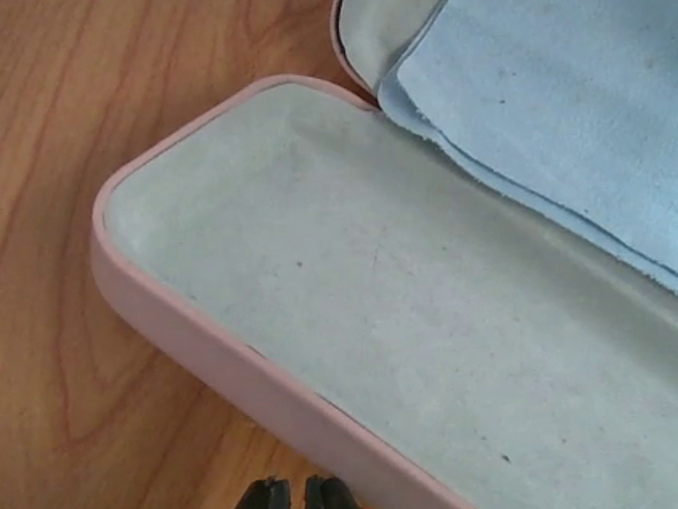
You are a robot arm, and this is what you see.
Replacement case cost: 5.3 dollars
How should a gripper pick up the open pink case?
Grip it gently by its rim or side wall and keep it level so that nothing slides out.
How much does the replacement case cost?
5.3 dollars
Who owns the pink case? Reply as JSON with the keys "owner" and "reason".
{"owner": null, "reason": "The photo doesn't show who owns the case."}
What is the distance between the camera and the spot at (x=114, y=482), in mm? Just the number.
122
Depth reading at the spot at (x=224, y=71), in mm? Just the number.
149
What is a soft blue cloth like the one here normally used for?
A soft cloth like this is normally used for wiping things clean, such as lenses.
depth from camera for the cloth seen at (x=617, y=77)
Give it in mm. Just the number.
133
